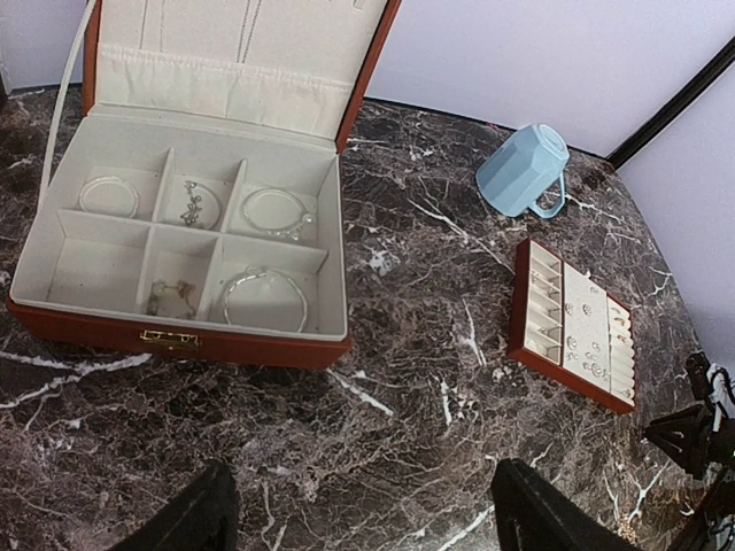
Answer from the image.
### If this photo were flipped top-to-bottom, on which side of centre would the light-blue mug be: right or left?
right

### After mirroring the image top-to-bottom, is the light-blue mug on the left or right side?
right

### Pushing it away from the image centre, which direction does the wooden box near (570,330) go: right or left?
right

